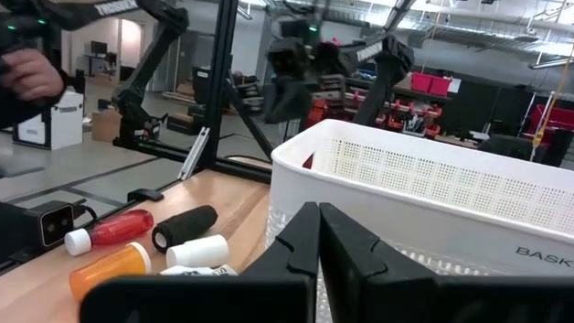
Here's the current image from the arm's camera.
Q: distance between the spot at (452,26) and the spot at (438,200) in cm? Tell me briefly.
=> About 450.5 centimetres, straight-line.
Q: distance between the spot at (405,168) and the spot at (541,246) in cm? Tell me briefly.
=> About 28.2 centimetres, straight-line.
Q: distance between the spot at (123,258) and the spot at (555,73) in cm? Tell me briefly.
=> About 524.0 centimetres, straight-line.
